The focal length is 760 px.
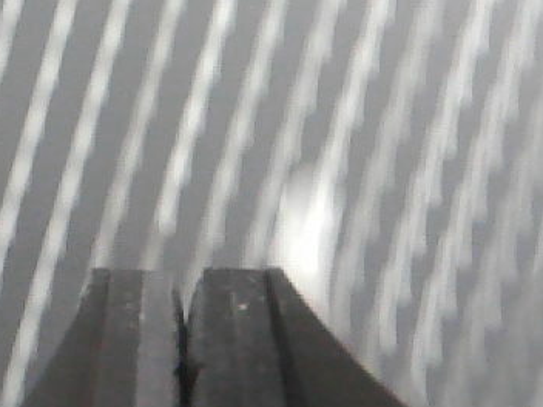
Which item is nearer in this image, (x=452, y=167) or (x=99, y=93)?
(x=99, y=93)

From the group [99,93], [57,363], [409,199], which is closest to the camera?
[57,363]

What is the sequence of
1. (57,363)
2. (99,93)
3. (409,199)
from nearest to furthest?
1. (57,363)
2. (99,93)
3. (409,199)

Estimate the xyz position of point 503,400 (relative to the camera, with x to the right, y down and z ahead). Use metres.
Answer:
(0.079, 0.067, 0.284)

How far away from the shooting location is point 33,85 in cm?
23.3

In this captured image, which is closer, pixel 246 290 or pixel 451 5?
pixel 246 290

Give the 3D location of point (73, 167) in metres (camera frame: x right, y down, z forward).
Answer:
(-0.063, -0.011, 0.239)

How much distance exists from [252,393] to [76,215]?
0.167 m

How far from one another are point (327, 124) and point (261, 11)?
0.044 m

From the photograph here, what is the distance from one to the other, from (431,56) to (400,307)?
0.086m

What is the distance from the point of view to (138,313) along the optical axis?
9.7 centimetres

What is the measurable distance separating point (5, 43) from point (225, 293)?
15.9 cm

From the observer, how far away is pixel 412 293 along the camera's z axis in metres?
0.272

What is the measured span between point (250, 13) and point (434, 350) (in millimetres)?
131

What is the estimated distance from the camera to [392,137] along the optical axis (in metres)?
0.261

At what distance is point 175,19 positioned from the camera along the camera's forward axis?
238mm

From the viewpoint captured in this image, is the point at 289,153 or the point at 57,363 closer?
the point at 57,363

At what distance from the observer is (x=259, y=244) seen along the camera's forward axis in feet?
0.852

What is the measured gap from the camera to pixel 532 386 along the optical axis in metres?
0.285

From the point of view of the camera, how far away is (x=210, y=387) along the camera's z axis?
86mm

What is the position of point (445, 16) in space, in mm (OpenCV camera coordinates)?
(57, -63, 257)

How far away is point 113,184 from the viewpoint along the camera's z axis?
0.243 m

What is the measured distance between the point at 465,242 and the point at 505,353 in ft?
0.137
